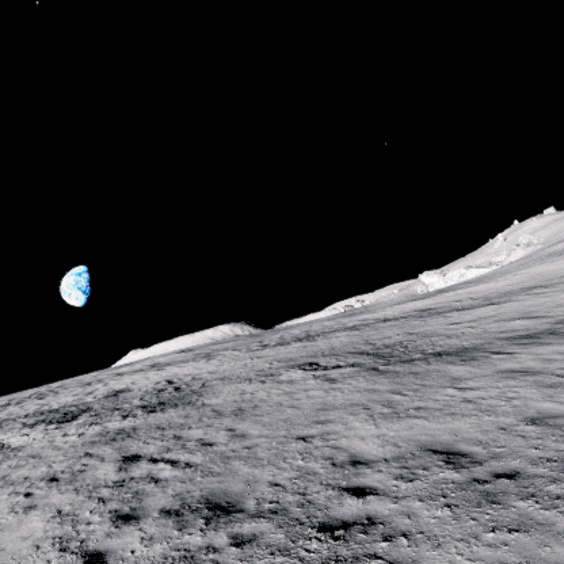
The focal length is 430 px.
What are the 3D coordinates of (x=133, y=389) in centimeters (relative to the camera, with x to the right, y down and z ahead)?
(-883, 662, 2753)

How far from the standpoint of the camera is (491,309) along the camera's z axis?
25.9 meters

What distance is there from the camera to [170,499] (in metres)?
8.45

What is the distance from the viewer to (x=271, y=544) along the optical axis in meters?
6.12

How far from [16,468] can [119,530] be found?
808cm

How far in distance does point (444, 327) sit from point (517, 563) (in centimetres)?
1993

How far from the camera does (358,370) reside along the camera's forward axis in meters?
16.9

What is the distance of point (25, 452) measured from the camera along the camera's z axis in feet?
52.8

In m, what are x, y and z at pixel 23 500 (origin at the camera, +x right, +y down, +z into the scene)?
(-5.68, 4.91, 10.39)

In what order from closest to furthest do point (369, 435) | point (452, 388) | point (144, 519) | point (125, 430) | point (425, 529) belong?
point (425, 529), point (144, 519), point (369, 435), point (452, 388), point (125, 430)

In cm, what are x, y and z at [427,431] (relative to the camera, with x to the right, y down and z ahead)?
(313, 320, 898)

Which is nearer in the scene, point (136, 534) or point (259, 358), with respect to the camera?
point (136, 534)

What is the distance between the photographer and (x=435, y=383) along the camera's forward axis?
12705 millimetres

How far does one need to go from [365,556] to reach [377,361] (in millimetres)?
12987

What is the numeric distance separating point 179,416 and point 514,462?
11571mm

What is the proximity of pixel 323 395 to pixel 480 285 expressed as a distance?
119 feet

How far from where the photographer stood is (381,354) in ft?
63.6

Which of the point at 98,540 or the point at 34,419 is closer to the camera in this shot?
the point at 98,540

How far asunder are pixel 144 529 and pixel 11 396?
193ft

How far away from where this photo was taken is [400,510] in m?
6.22

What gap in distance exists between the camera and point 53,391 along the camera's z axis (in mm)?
46376

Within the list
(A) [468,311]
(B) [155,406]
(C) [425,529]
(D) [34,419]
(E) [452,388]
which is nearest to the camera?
(C) [425,529]

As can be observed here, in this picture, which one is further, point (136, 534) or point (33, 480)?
point (33, 480)
